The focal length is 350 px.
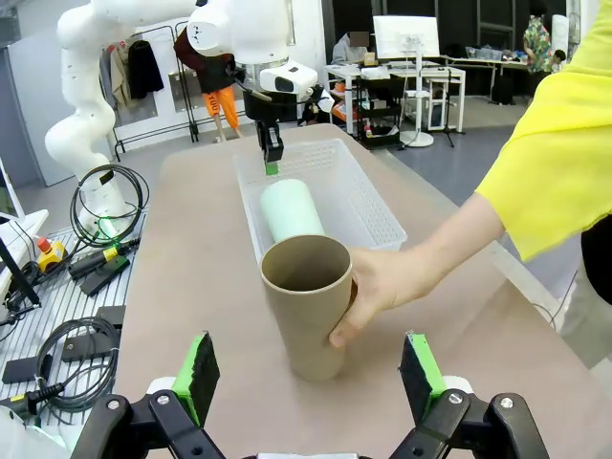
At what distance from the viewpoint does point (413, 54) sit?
2729mm

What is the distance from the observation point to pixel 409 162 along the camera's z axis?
9.091 ft

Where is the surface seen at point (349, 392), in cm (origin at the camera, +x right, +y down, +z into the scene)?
(4.7, 17.1, 36.7)

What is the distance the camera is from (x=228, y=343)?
44.1 centimetres

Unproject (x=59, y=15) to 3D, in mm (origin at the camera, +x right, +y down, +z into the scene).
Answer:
(-2914, -2661, 2651)

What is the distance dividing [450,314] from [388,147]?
111.55 inches

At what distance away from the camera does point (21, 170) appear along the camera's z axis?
3.594 m

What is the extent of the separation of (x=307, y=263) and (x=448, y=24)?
509.7 cm

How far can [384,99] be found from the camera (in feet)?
9.791

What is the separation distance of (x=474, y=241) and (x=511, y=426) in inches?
11.60

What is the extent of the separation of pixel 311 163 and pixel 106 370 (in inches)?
22.49

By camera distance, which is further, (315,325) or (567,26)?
(567,26)

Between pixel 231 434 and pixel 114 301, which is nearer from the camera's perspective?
pixel 231 434

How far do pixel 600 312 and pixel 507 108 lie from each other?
184.35 inches

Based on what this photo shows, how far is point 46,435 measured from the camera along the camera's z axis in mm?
370

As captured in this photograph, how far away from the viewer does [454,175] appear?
2537 mm

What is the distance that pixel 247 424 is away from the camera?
13.57 inches

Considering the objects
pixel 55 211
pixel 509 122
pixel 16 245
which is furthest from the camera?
pixel 509 122

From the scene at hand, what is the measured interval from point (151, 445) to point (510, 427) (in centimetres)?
10.6

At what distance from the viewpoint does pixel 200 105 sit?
12.638ft

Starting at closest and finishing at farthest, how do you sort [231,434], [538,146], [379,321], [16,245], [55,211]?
1. [538,146]
2. [231,434]
3. [379,321]
4. [16,245]
5. [55,211]

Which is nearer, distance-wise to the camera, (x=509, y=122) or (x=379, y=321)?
(x=379, y=321)

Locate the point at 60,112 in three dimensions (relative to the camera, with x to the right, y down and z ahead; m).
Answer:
(-3.080, -1.620, 3.324)
